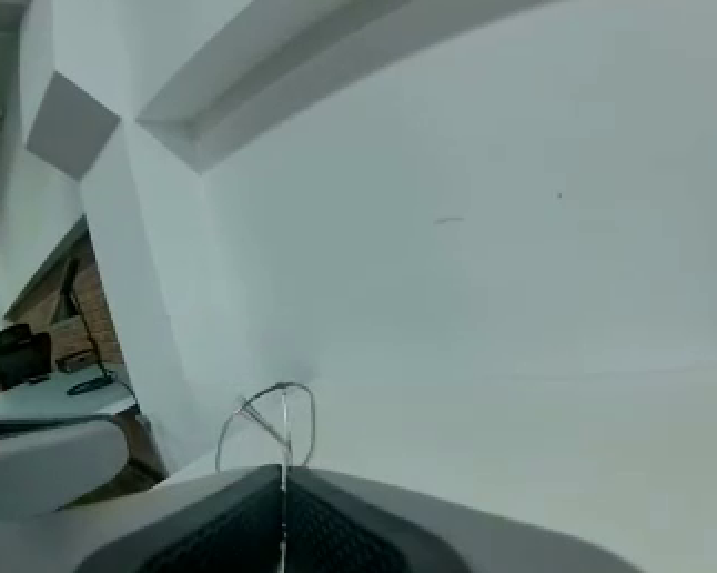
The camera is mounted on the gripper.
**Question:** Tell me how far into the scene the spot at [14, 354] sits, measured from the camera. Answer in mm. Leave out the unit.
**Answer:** 1476

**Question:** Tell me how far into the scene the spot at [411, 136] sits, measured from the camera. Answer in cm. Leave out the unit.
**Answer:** 55.8

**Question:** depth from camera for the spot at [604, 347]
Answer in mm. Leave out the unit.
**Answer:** 483

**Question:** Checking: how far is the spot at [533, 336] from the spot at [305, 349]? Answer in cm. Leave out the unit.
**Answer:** 48.1

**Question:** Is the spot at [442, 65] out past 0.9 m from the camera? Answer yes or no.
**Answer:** No

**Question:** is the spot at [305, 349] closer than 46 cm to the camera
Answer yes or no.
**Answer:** No

